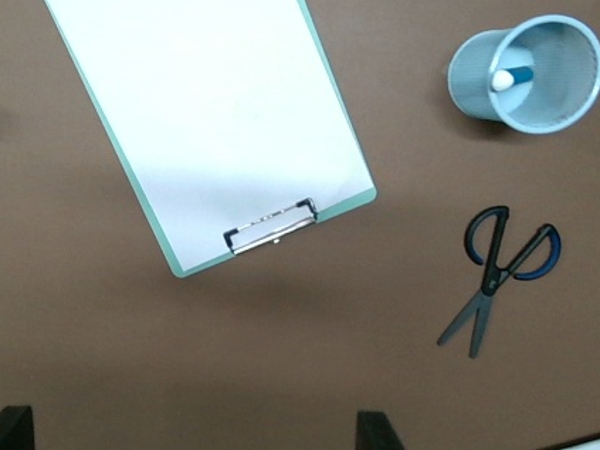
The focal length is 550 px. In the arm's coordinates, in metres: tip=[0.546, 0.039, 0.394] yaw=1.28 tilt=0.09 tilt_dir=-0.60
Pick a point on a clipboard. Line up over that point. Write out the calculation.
Clipboard: at (186, 29)
Spot straight below the gripper: (231, 204)
Gap right in the picture: about -0.040 m
Gap up in the picture: about 0.169 m
Picture right, in the arm's axes = (cos(yaw), sin(yaw)) = (cos(1.28), sin(1.28)) = (0.287, 0.958)
Picture up, in the arm's axes = (-sin(yaw), cos(yaw)) = (-0.958, 0.287)
Move = gap right * picture right + gap up * picture up = -0.040 * (0.287, 0.958) + 0.169 * (-0.958, 0.287) = (-0.173, 0.010) m
Goal = tip + move = (0.546, 0.039) + (-0.173, 0.010) = (0.373, 0.049) m
Distance to move = sqrt((-0.173)^2 + 0.010^2) = 0.173 m
Already lined up (within 0.02 m)? 0.173 >= 0.02, so no
